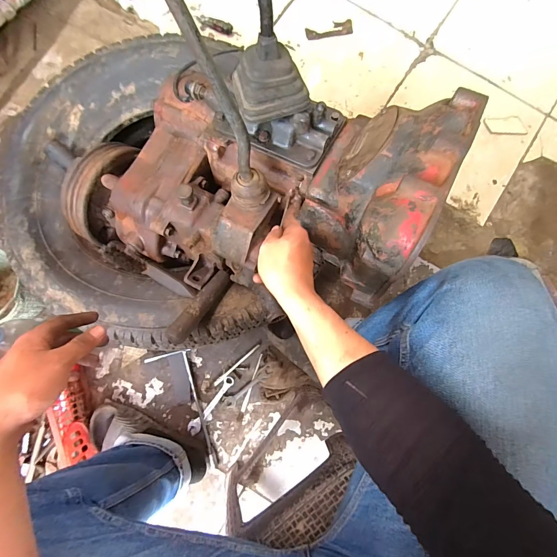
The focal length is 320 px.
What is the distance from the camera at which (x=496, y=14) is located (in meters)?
0.904

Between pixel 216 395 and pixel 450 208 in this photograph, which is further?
pixel 450 208

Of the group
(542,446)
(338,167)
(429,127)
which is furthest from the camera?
(338,167)

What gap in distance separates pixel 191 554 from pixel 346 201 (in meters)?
0.496

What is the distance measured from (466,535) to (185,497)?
0.667 m

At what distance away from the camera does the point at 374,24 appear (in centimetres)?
89.1

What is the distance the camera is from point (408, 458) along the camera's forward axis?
11.24 inches

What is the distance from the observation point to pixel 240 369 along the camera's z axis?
784 millimetres

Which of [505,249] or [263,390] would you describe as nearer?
[263,390]

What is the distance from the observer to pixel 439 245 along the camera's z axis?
2.827 ft

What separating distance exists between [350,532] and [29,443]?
702mm

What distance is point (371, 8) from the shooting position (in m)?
0.887

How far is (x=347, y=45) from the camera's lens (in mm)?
892

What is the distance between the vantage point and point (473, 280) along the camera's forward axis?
1.082 ft

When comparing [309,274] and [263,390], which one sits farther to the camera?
[263,390]

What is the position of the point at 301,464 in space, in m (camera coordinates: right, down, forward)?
(0.053, 0.431, 0.749)

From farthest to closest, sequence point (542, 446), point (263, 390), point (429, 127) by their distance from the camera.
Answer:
1. point (263, 390)
2. point (429, 127)
3. point (542, 446)

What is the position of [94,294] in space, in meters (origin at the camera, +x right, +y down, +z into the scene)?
(-0.358, 0.030, 0.626)

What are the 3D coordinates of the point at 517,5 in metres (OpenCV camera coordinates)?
(0.694, -0.794, 0.908)

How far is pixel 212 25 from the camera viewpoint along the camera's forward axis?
86.4 centimetres

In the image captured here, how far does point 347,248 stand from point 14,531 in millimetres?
481

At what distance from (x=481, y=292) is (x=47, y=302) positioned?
71.8 centimetres

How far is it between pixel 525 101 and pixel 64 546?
1.323 meters
